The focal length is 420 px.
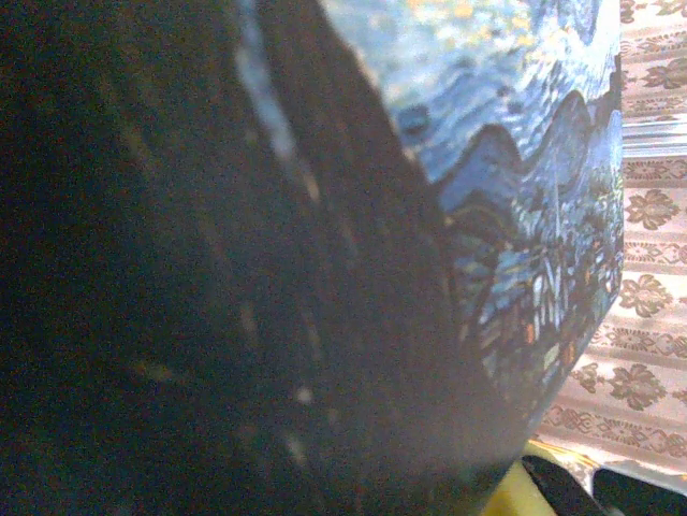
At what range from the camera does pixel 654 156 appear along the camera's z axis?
0.68 m

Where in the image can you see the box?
[537,161]

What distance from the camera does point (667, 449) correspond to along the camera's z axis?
0.59m

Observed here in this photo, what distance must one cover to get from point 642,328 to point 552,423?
20.3 cm

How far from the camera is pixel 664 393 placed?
0.61 metres

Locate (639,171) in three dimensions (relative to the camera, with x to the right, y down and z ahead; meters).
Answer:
(0.488, -0.145, 0.691)

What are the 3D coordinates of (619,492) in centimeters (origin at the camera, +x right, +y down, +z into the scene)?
(12.0, 10.3, 18.2)

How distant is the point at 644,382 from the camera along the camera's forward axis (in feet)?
2.04

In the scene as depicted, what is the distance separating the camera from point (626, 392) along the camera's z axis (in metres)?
0.63

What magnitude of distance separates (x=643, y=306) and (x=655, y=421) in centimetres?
16.9

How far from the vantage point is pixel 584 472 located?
0.54 metres

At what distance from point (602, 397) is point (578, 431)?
66 mm

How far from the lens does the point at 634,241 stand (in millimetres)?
671

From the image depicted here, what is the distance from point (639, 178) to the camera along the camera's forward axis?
68.9 cm
